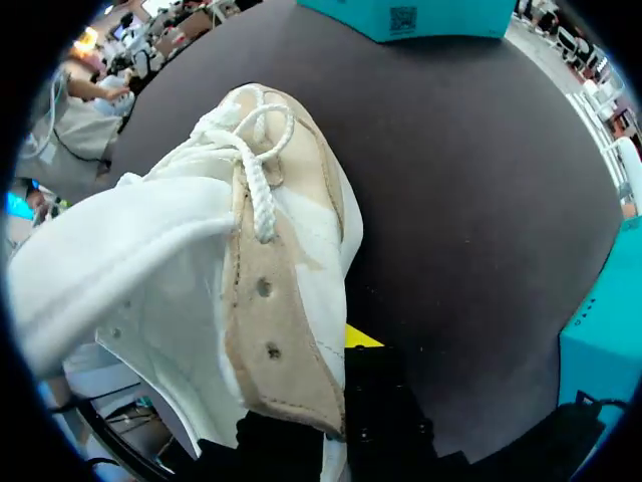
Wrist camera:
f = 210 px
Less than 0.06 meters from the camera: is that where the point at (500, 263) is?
Nope
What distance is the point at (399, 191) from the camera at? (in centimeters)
It's about 15.8 centimeters away.
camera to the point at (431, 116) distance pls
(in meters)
Close to 0.158 meters.
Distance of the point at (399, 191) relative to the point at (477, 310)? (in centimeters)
~11.8 centimeters
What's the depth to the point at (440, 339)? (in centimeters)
I'd estimate 14.3 centimeters.
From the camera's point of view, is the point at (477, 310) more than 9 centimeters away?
Yep
